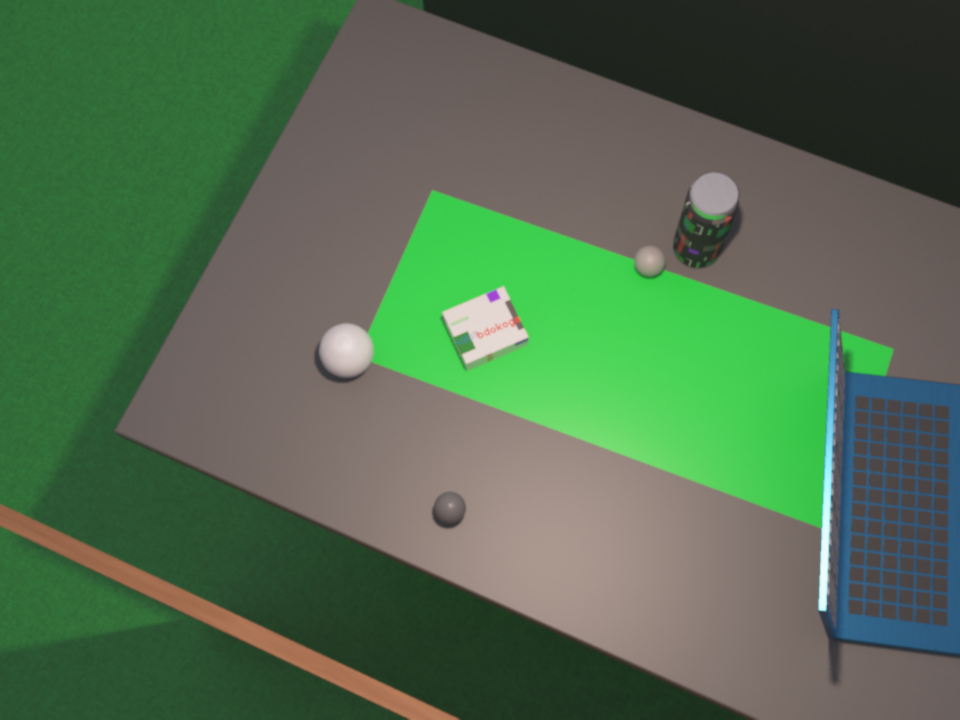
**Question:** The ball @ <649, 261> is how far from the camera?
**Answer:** 1.49 metres

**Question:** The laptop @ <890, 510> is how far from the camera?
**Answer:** 1.41 metres

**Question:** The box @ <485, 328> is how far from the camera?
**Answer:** 1.48 metres

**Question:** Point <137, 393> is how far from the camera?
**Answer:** 1.50 metres

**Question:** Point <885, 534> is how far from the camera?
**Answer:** 1.40 metres

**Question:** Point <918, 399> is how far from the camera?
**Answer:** 1.45 metres

